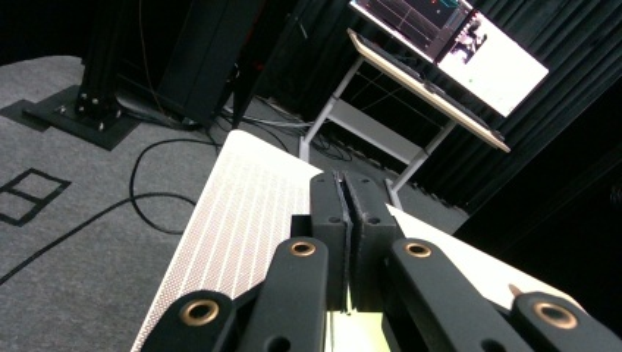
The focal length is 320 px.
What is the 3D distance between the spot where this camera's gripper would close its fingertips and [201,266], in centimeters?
18.7

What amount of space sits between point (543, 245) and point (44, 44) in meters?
2.298

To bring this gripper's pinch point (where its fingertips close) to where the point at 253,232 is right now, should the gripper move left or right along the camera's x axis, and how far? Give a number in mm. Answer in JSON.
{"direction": "left", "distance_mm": 68}

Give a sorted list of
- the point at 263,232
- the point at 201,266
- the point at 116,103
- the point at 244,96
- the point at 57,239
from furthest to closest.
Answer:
the point at 244,96 > the point at 116,103 > the point at 57,239 > the point at 263,232 > the point at 201,266

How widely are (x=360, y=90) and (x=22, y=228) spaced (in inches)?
74.19

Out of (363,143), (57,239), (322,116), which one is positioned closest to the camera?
(57,239)

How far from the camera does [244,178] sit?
38.0cm

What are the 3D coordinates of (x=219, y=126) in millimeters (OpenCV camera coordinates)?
(-507, -273, 1763)

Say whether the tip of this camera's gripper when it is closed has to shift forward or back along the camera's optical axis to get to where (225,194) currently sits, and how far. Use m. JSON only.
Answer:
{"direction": "forward", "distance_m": 0.226}

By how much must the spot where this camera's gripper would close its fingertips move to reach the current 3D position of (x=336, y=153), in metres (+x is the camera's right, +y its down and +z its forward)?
(0.182, -0.179, 2.273)

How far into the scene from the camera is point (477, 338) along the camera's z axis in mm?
47

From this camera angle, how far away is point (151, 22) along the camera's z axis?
1240mm

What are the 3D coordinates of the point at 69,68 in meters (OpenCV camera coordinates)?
(-1.105, -0.495, 1.446)

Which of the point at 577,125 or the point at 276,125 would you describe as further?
the point at 276,125

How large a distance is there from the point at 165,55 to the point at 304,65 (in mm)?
1087

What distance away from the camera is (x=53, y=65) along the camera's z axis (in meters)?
1.405

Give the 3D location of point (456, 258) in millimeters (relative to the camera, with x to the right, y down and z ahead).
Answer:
(241, 137, 524)

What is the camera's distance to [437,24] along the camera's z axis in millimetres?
1780

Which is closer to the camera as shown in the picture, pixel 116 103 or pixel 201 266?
pixel 201 266

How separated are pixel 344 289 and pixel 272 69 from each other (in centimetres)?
230.7

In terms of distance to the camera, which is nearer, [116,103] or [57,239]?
[57,239]

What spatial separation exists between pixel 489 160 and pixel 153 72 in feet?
7.917

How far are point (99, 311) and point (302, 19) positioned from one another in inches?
75.29

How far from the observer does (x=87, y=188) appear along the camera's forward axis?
3.381ft

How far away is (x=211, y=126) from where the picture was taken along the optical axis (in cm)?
172.5

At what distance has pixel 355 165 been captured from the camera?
2.419 m

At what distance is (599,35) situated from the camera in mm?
2078
